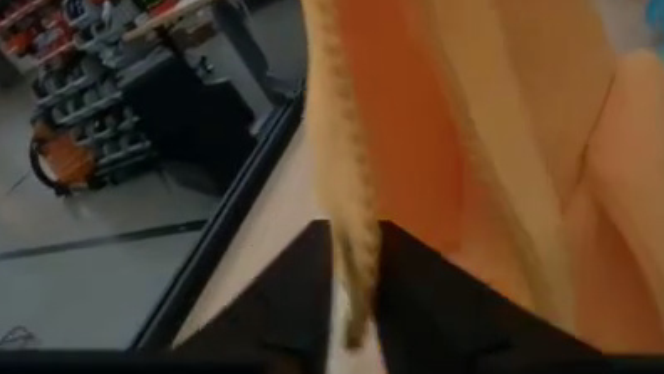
- What is the depth value of the spot at (15, 265)? A rough figure will do. Write numbers in words.
- Three hundred seven centimetres.
- The spot at (54, 247) is how far from the camera? A rough figure will do. Write numbers in words.
- Two hundred ninety-nine centimetres.
- Tell me the distance from the viewpoint to the spot at (10, 275). A rough figure will do. Write numbers in words.
- Two hundred ninety-eight centimetres.
- Please report the distance between the lens and the spot at (123, 32). A rough figure will do. Write numbers in words.
- Two hundred fifty-three centimetres.
